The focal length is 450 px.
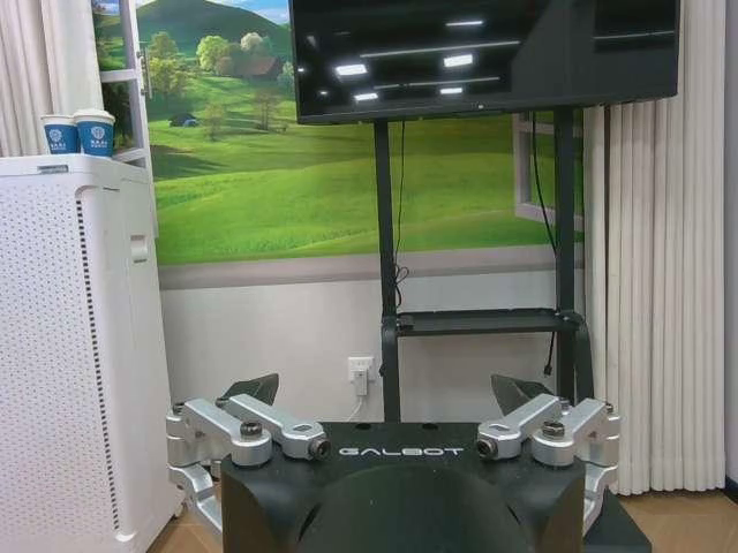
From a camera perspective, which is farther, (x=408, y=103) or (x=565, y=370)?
(x=565, y=370)

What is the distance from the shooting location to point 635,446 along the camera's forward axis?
1.35 metres

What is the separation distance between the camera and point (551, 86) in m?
1.15

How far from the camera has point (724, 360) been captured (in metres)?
1.33

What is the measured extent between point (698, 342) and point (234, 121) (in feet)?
5.15

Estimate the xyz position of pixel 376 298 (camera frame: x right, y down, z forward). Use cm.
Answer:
(4.4, 6.2, 150.0)

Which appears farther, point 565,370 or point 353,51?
point 565,370

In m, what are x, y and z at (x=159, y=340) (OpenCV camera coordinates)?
(-0.584, 0.173, 1.292)

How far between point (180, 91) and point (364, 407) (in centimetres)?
120.9

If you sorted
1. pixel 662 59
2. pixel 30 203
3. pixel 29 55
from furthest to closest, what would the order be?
pixel 29 55, pixel 662 59, pixel 30 203

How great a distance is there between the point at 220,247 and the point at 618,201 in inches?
48.49

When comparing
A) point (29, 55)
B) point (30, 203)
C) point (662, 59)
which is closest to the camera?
point (30, 203)

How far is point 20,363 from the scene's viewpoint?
1.05 m

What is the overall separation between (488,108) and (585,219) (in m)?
0.49

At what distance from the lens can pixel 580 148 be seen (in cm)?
137.5

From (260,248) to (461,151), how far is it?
724 millimetres

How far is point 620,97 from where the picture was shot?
1141mm

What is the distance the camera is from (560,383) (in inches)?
53.55

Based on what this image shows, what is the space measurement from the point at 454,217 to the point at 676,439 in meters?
0.95

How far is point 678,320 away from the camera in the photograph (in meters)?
1.31

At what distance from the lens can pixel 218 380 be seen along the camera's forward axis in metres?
1.56

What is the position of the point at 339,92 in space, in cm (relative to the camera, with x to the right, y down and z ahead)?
(-6.2, -49.8, 119.1)
